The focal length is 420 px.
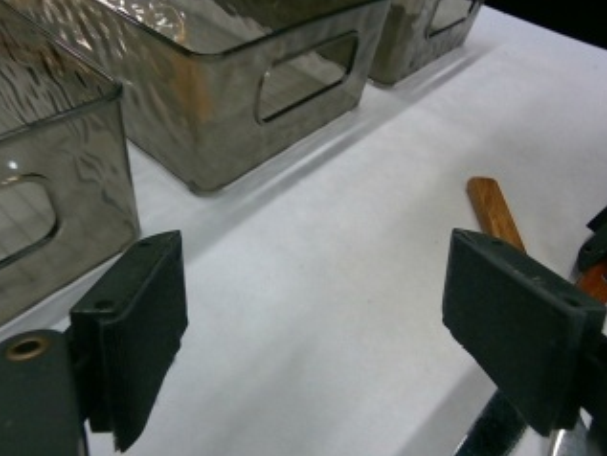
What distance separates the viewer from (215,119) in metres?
0.18

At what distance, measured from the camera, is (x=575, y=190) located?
0.27m

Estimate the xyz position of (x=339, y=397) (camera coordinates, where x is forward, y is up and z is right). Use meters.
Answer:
(0.157, -0.064, 0.014)

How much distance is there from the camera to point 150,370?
0.254 ft

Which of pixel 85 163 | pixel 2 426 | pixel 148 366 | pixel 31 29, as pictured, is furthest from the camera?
pixel 31 29

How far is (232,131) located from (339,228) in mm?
73

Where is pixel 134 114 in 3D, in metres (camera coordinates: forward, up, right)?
(0.212, 0.059, -0.088)

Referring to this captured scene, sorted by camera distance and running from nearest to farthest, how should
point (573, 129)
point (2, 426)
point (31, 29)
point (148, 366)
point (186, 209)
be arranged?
point (2, 426) < point (148, 366) < point (31, 29) < point (186, 209) < point (573, 129)

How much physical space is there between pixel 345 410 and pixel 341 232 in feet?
0.29

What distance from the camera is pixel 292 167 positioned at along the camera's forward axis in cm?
24.3

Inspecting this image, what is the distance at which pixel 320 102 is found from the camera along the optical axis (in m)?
0.25

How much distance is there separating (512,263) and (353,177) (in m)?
0.17

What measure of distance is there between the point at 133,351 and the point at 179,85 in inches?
5.28

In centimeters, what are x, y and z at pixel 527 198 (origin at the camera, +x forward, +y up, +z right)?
(26.0, 1.8, 13.7)

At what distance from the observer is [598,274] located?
0.20 meters

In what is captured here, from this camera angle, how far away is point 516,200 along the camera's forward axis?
0.26 metres

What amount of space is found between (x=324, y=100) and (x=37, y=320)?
0.619 ft

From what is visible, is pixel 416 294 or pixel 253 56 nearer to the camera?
pixel 253 56

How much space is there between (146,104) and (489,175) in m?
0.21

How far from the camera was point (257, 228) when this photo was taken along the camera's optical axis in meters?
0.21

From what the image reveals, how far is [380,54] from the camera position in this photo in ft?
1.02

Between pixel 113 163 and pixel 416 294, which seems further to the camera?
pixel 416 294

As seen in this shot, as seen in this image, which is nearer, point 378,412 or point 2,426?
point 2,426
